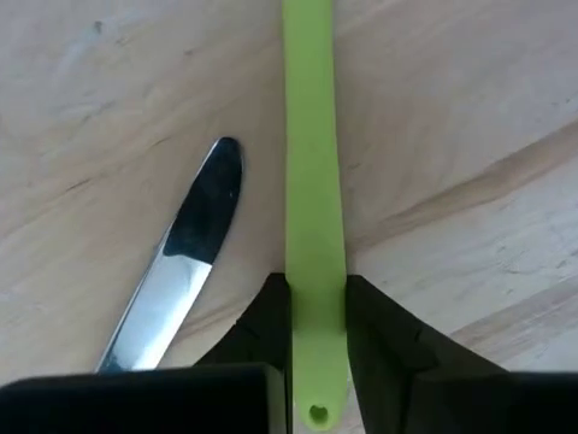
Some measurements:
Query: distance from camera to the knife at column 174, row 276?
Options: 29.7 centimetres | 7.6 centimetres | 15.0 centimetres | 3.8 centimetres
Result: 7.6 centimetres
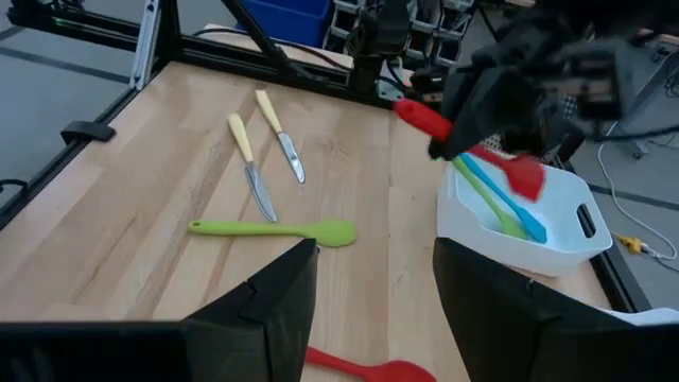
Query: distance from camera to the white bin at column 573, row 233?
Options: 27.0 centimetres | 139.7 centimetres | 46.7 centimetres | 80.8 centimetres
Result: 46.7 centimetres
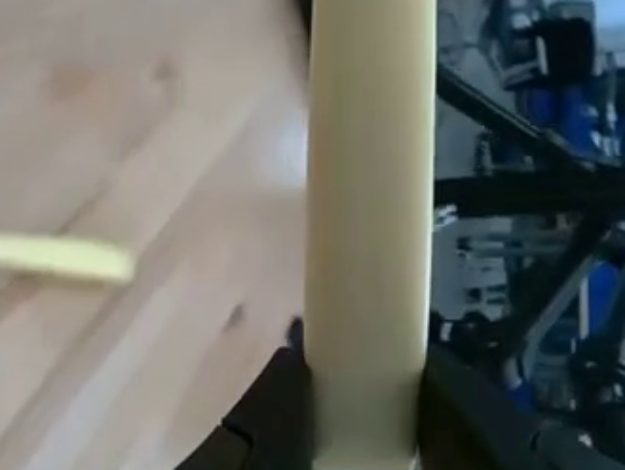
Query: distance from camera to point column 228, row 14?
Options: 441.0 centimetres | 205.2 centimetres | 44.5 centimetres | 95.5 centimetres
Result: 44.5 centimetres
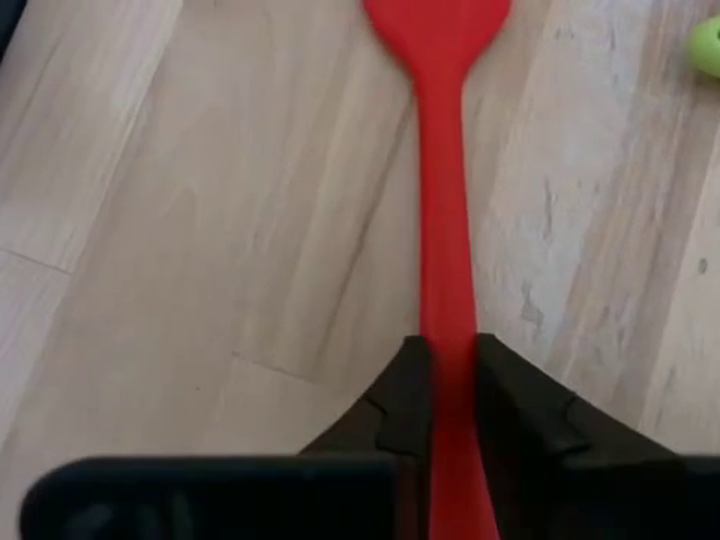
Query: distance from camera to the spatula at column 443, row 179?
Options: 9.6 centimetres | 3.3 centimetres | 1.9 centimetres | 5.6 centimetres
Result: 9.6 centimetres
